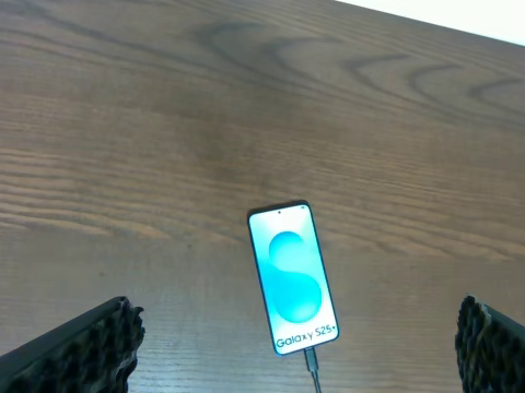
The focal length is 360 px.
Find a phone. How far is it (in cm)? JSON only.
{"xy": [303, 323], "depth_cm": 38.9}
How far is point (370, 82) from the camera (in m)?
0.487
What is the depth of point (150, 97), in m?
0.407
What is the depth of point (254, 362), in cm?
37.6
